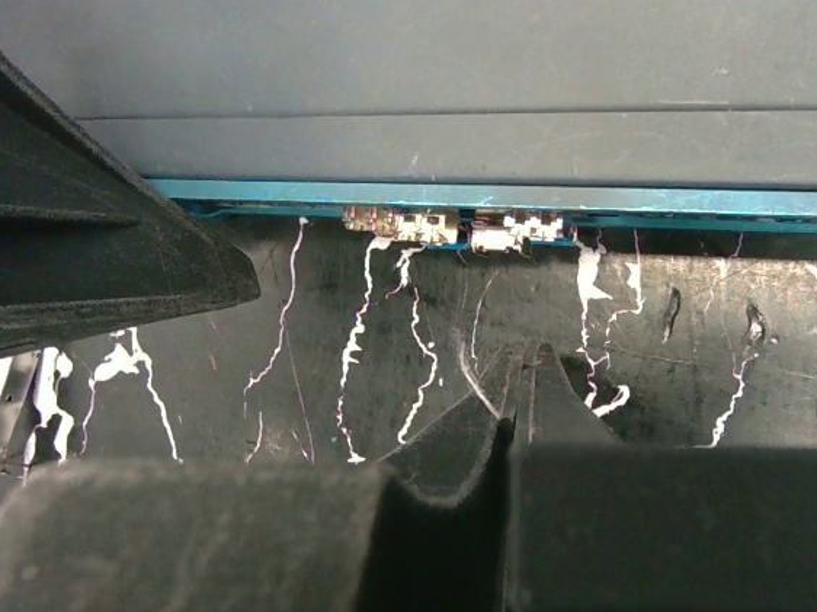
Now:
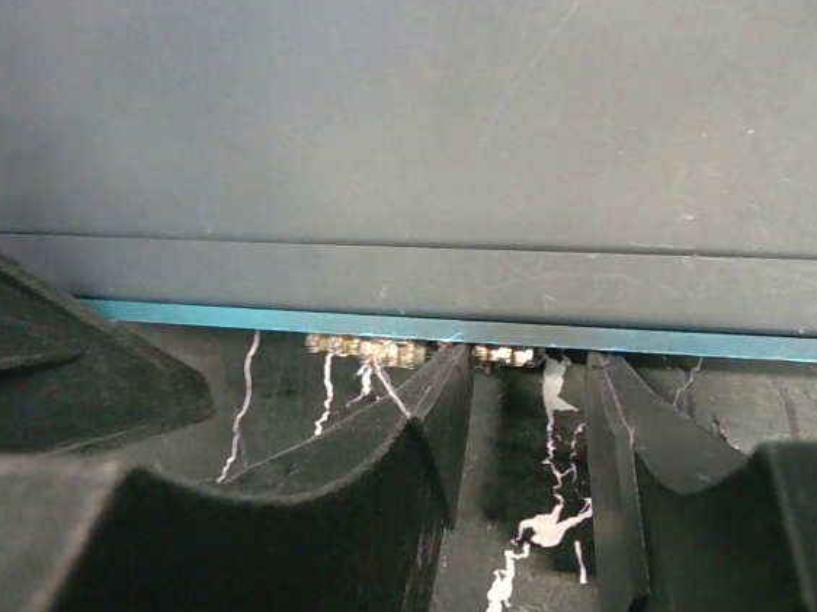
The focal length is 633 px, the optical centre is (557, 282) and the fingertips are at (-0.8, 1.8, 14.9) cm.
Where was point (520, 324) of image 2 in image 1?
[549, 187]
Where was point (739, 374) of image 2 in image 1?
[779, 260]
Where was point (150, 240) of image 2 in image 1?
[196, 119]
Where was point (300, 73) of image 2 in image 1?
out of view
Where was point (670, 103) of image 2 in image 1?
out of view
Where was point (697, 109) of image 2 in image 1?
out of view
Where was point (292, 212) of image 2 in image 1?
[329, 86]
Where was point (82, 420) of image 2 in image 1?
[144, 280]
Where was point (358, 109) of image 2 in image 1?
out of view
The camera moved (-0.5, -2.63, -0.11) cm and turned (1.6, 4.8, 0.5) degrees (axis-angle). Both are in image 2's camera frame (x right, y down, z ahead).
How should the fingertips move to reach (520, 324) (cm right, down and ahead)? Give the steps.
In image 1: (549, 187)
Lens distortion: small
With the camera's turn undone = (549, 187) rotated by (-1.6, -4.8, -0.5) degrees = (495, 205)
Parallax in y = 205 - 324 = -119 px
Pixels from centre = 205 - 282 = -77 px
Depth = (focal length * move down - pixels from centre * move ahead) / parallax = (633 * (-2.63) - (-77) * (-0.11)) / (-119) = (-1664.79 - 8.47) / (-119) = -1673.26 / (-119) = 14.1 cm
Right of the camera = (x - centre x) * depth / focal length = (520 - 557) * 14.1 / 633 = -0.8 cm
Down from the camera = (y - centre y) * depth / focal length = (324 - 282) * 14.1 / 633 = 0.9 cm
From the fingertips = (right, down, depth) - fingertips = (-0.8, 0.9, 14.1) - (-0.8, 1.8, 14.9) = (0.0, -0.9, -0.8) cm
Would closing now pinch that exact spot? maybe
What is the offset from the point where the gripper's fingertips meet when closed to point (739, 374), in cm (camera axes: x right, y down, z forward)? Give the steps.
In image 1: (779, 260)
Lens distortion: small
With the camera's turn undone = (779, 260) rotated by (-1.6, -4.8, -0.5) degrees = (721, 276)
Parallax in y = 276 - 374 = -98 px
Pixels from centre = 276 - 282 = -6 px
Depth = (focal length * move down - pixels from centre * move ahead) / parallax = (633 * (-2.63) - (-6) * (-0.11)) / (-98) = (-1664.79 - 0.66) / (-98) = -1665.45 / (-98) = 17.0 cm
Right of the camera = (x - centre x) * depth / focal length = (739 - 557) * 17.0 / 633 = 4.9 cm
Down from the camera = (y - centre y) * depth / focal length = (374 - 282) * 17.0 / 633 = 2.5 cm
From the fingertips = (right, down, depth) - fingertips = (4.9, 2.5, 17.0) - (-0.8, 1.8, 14.9) = (5.7, 0.7, 2.1) cm
Would closing now pinch that exact spot? no
